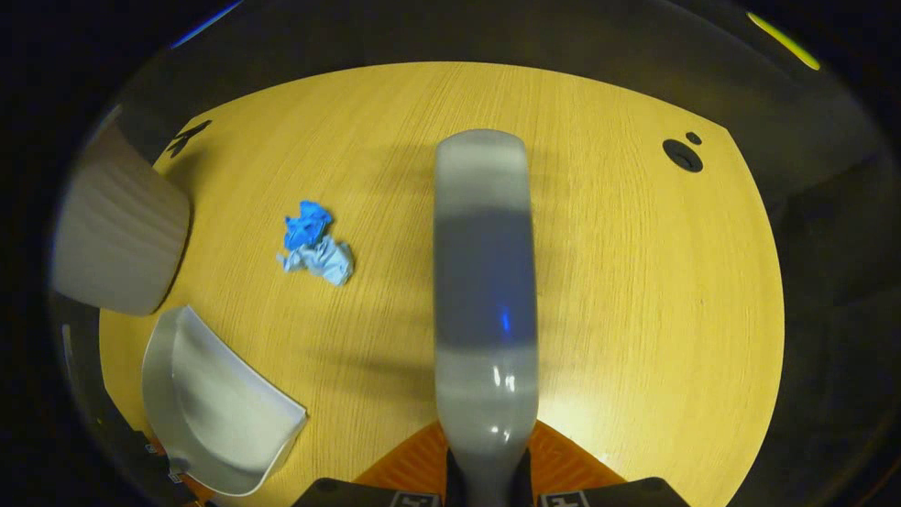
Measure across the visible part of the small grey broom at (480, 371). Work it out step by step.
Real size ≈ 3.5 cm
Edge pixels: (435, 372), (537, 371)
Size in the image = sqrt((537 - 435)^2 + (372 - 371)^2) = 102 px
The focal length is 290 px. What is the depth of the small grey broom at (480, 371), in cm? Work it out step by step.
Depth = focal length * real size / size in the image = 290 * 3.5 / 102 = 10.0 cm
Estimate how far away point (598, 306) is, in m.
0.204
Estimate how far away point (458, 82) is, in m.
0.278
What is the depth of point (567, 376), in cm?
19.1
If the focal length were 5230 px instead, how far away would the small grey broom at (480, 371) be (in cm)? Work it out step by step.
Depth = focal length * real size / size in the image = 5230 * 3.5 / 102 = 179.5 cm
